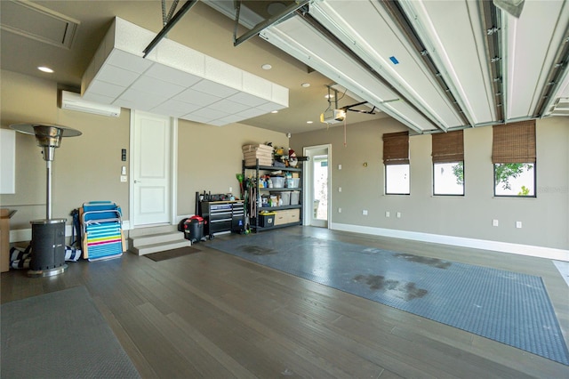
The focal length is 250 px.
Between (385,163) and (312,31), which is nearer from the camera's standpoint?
(312,31)

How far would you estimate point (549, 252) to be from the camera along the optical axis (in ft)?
14.3

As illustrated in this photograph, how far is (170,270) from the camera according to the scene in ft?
11.5

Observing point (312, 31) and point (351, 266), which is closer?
point (312, 31)

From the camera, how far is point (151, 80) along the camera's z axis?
3.28 meters

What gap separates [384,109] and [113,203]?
511 cm

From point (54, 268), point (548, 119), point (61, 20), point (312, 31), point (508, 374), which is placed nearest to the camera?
point (508, 374)

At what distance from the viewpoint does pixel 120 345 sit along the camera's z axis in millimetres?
1866

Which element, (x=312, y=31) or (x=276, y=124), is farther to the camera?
(x=276, y=124)

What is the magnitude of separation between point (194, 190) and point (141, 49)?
3616 mm

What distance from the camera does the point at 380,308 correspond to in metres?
2.47

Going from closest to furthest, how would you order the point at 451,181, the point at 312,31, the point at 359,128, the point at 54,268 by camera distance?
the point at 312,31, the point at 54,268, the point at 451,181, the point at 359,128

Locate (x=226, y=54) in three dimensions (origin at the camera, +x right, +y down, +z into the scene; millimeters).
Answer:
(-756, -1748, 3223)

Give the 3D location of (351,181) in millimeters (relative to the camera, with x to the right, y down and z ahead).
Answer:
(1839, -231, 6801)

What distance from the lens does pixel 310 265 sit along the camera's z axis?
12.5 feet

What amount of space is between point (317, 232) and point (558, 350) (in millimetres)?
4894

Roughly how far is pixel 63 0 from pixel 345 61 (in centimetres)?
272

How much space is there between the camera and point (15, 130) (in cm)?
371

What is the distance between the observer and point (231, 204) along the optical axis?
20.1 ft

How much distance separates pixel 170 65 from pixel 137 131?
2.64 meters

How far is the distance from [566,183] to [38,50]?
818cm

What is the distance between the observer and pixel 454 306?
2.53 metres

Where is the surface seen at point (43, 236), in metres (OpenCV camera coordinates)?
(-3.22, 0.62, 3.32)
